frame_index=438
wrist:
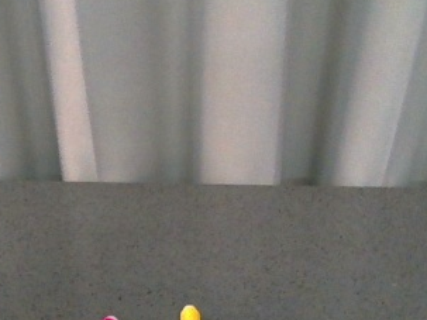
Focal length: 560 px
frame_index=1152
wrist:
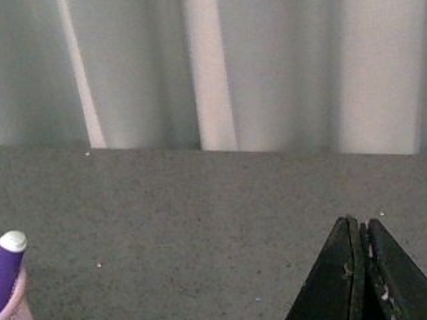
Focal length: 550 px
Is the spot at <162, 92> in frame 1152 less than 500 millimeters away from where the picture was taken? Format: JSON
{"result": false}
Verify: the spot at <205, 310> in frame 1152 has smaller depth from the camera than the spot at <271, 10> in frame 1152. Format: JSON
{"result": true}
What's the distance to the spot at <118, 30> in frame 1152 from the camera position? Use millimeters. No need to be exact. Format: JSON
{"result_mm": 590}
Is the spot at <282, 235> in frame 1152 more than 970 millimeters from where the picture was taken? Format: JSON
{"result": false}
